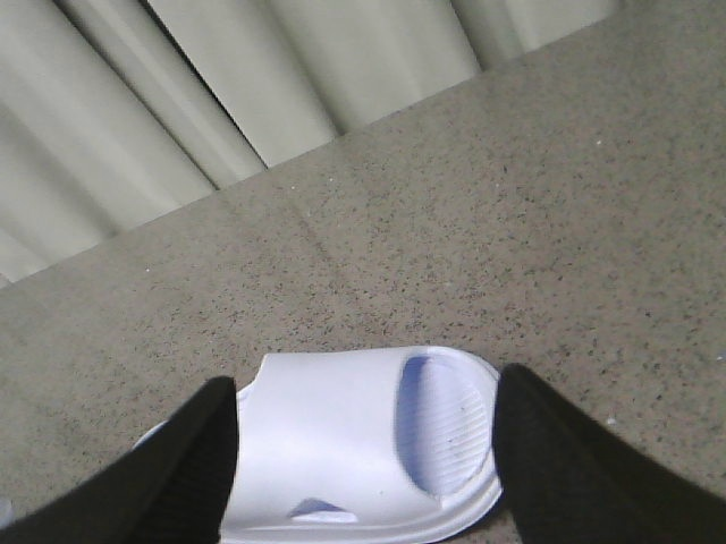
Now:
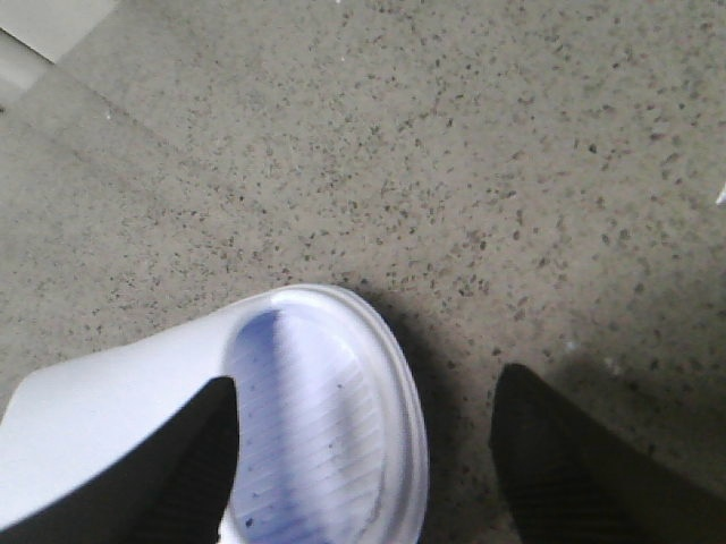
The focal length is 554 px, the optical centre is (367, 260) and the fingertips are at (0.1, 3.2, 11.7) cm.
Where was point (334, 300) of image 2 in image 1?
[470, 358]
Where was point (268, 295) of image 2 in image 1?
[424, 347]
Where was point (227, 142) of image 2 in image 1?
[399, 253]
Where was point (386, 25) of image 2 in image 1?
[528, 209]
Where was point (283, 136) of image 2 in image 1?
[441, 258]
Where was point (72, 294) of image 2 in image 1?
[260, 324]
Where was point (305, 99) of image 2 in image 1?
[462, 239]
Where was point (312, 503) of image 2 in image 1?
[434, 469]
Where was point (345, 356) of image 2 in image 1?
[469, 391]
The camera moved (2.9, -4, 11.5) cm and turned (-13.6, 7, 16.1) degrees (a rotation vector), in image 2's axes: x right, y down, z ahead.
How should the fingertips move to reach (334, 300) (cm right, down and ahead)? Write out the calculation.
In image 1: (470, 358)
Lens distortion: small
Corrected for the turn = (470, 358) rotated by (13.6, -7, -16.1) degrees = (405, 204)
Shift in y = 204 - 300 = -96 px
Pixels from centre = 204 - 260 = -56 px
Depth = (focal length * move down - pixels from centre * move ahead) / shift = (554 * (-4) - (-56) * 11.5) / (-96) = (-2216 - (-644)) / (-96) = -1572 / (-96) = 16.4 cm
Right of the camera = (x - centre x) * depth / focal length = (334 - 367) * 16.4 / 554 = -1.0 cm
Down from the camera = (y - centre y) * depth / focal length = (300 - 260) * 16.4 / 554 = 1.2 cm
From the fingertips = (right, down, depth) - fingertips = (-1.0, 1.2, 16.4) - (0.1, 3.2, 11.7) = (-1.1, -2.0, 4.7) cm
Would closing now pinch that exact spot? no
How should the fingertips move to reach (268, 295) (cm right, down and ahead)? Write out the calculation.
In image 1: (424, 347)
Lens distortion: small
Corrected for the turn = (424, 347) rotated by (13.6, -7, -16.1) degrees = (360, 207)
Shift in x = 360 - 268 = 92 px
Pixels from centre = 360 - 367 = -7 px
Depth = (focal length * move right - pixels from centre * move ahead) / shift = (554 * 2.9 - (-7) * 11.5) / 92 = (1606.6 - (-80.5)) / 92 = 1687.1 / 92 = 18.3 cm
Right of the camera = (x - centre x) * depth / focal length = (268 - 367) * 18.3 / 554 = -3.3 cm
Down from the camera = (y - centre y) * depth / focal length = (295 - 260) * 18.3 / 554 = 1.2 cm
From the fingertips = (right, down, depth) - fingertips = (-3.3, 1.2, 18.3) - (0.1, 3.2, 11.7) = (-3.4, -2.0, 6.6) cm
Would closing now pinch that exact spot? no
